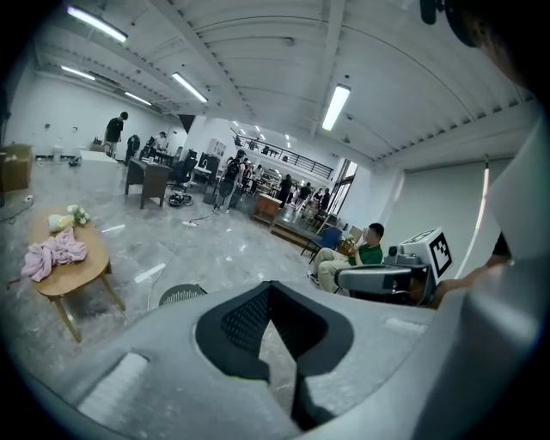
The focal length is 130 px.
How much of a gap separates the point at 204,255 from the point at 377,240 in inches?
89.09

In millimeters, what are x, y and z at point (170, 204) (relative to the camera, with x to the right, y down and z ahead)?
(-2133, -298, 2328)

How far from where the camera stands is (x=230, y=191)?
306.4cm

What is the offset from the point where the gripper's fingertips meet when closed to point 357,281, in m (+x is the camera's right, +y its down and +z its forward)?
(0.099, 0.027, 0.028)

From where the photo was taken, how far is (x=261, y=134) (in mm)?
4851

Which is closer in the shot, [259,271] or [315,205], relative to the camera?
[259,271]

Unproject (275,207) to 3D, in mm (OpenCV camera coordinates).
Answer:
(87, -288, 3469)

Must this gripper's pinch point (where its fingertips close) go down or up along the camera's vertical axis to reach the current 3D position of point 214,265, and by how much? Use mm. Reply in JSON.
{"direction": "down", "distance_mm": 507}

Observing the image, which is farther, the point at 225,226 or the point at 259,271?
the point at 225,226

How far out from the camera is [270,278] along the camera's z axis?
1597 mm

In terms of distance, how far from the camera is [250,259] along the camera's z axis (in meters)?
1.841

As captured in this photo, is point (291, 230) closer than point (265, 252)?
No

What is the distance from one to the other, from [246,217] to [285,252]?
1.573 meters

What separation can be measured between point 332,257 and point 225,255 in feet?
4.817

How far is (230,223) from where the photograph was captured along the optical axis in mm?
2802

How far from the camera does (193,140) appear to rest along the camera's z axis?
396.2 centimetres

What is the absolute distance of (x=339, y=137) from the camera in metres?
2.739

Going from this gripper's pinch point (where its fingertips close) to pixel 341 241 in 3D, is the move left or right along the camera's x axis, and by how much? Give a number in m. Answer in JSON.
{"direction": "right", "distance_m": 1.439}

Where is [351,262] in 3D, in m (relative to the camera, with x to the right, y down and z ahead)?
(1.072, 0.604, 1.564)

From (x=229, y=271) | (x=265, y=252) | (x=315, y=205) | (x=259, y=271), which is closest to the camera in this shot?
(x=229, y=271)

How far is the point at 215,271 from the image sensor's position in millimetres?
1333

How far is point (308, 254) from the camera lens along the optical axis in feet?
9.240

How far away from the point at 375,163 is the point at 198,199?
4965 mm

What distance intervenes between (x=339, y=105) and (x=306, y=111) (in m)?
1.259

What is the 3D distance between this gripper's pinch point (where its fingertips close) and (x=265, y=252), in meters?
2.174

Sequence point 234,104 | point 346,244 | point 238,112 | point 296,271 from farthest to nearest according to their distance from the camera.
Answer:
1. point 238,112
2. point 234,104
3. point 346,244
4. point 296,271

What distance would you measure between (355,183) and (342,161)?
4.050 ft
